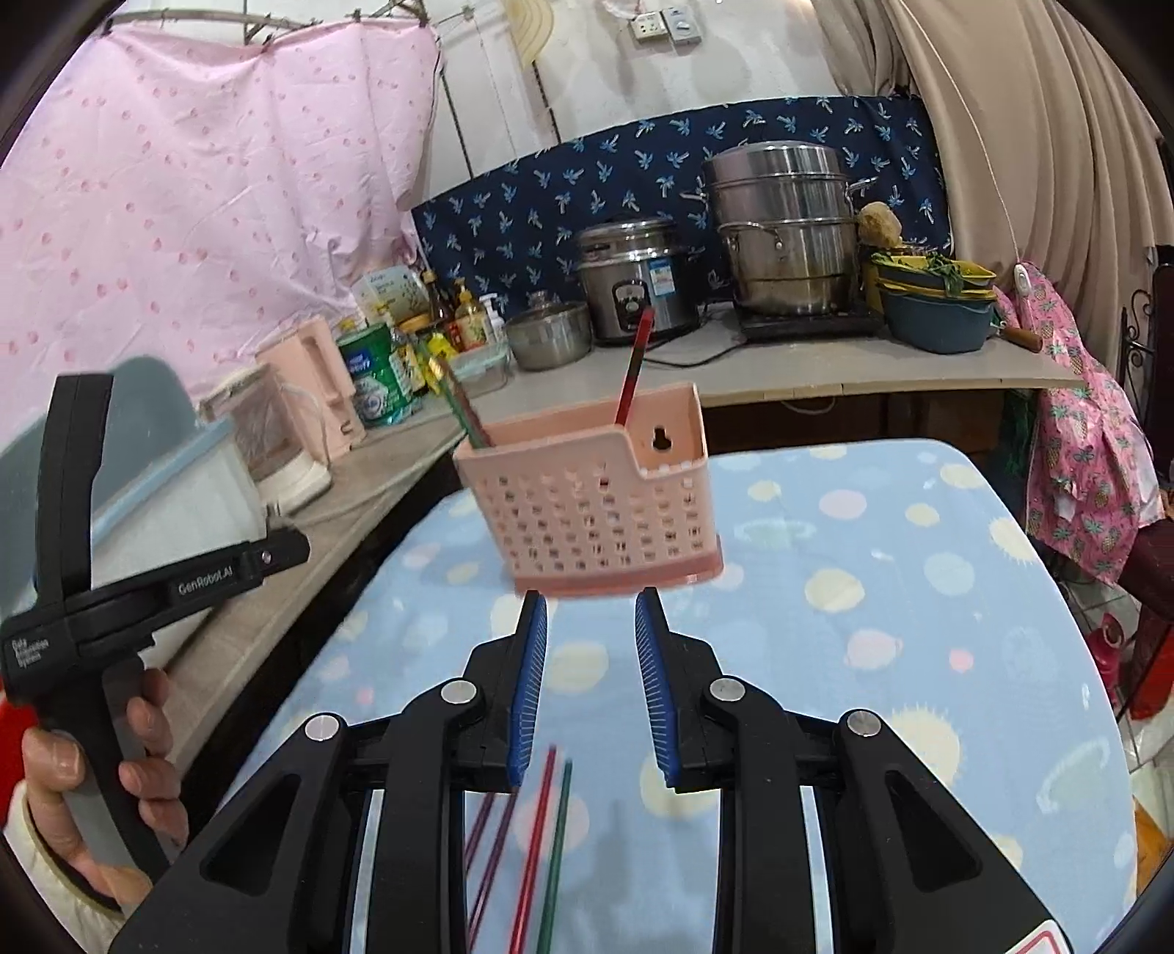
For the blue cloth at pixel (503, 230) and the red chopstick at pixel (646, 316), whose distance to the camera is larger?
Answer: That would be the blue cloth.
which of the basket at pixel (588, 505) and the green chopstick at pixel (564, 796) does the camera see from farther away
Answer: The basket is more distant.
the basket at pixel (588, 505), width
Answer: Close to 178 mm.
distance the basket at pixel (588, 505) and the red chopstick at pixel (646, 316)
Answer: Straight line: 141 mm.
